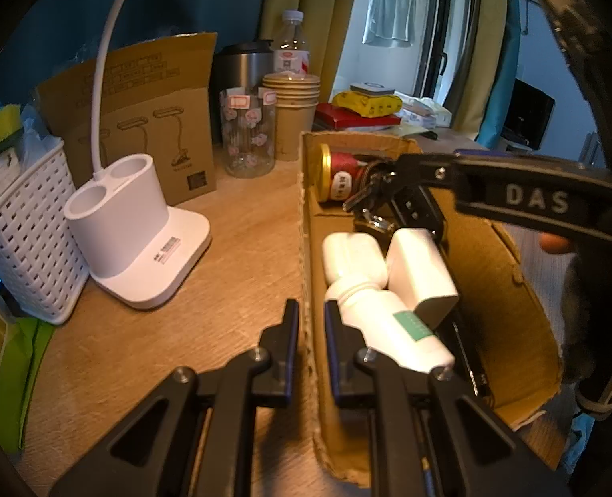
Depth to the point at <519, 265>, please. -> 10.2 cm.
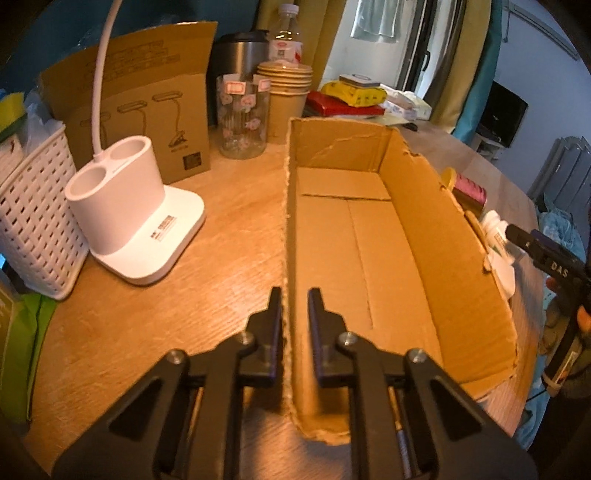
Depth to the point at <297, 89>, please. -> 24.3 cm.
